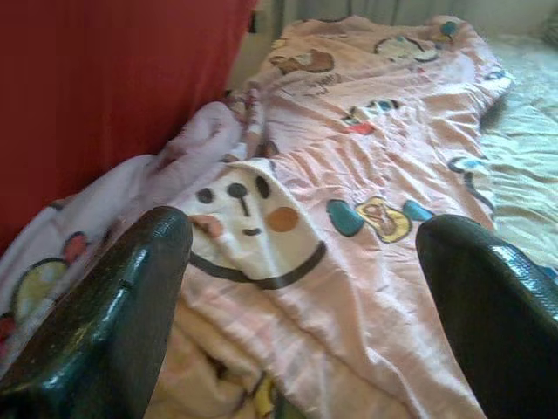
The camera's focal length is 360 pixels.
depth from camera for the surface at (311, 301)
Use centimetres. Tell me briefly.
About 31.7 centimeters from the camera.
Estimate depth: the surface at (430, 209). Use centimetres. Tell me briefly.
Approximately 45.6 centimeters.
Could you estimate how far the surface at (510, 180) is from the camera (centimetres)? Tell me briefly.
The surface at (510, 180) sits about 57.1 centimeters away.
depth from camera for the surface at (232, 257)
Use centimetres. Tell me briefly.
The surface at (232, 257) sits about 30.0 centimeters away.
Report the depth value at the surface at (408, 195). Use centimetres. Tell me briefly.
Roughly 47.6 centimeters.
How far is the surface at (408, 195) located from the surface at (232, 257) (centimetres)? Tell me briefly.
The distance is about 28.5 centimeters.
Distance of the surface at (342, 294) from the lens (centimetres)? Tell me briefly.
About 32.7 centimeters.
Has the surface at (232, 223) got more than 16 centimeters of space between it and the camera? (Y/N)
Y
